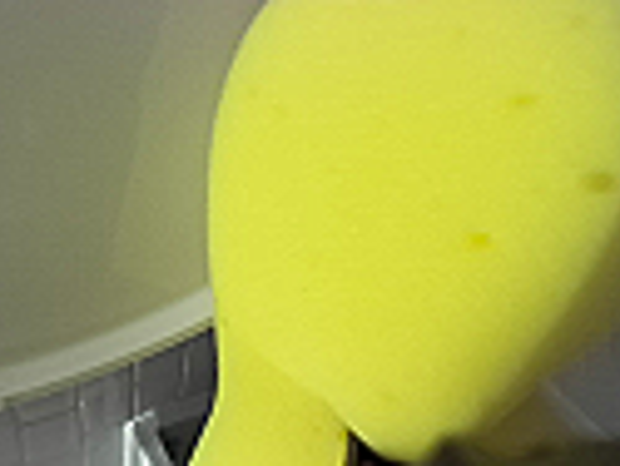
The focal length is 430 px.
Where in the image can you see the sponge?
[443, 210]

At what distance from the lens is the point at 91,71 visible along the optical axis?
0.172 metres

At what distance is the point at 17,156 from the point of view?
0.172 m

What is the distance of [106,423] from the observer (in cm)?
70.4

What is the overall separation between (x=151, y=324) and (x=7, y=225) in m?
0.080

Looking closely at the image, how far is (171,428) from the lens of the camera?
29.79 inches

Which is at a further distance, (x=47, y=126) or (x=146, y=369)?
(x=146, y=369)

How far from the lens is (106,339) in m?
0.220

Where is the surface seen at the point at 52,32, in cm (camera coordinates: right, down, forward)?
(-9.5, -7.4, 16.0)

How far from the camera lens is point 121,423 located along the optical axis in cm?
72.6

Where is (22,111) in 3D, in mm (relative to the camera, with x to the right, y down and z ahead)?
(-110, -46, 167)

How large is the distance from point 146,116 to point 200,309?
10.2 cm

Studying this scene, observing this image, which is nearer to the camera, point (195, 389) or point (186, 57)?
point (186, 57)

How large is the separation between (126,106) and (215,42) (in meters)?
0.047

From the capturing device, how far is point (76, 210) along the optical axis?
0.630ft

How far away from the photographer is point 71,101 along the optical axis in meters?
0.173

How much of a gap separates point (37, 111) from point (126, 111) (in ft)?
0.106

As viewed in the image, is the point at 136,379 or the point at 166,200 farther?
the point at 136,379
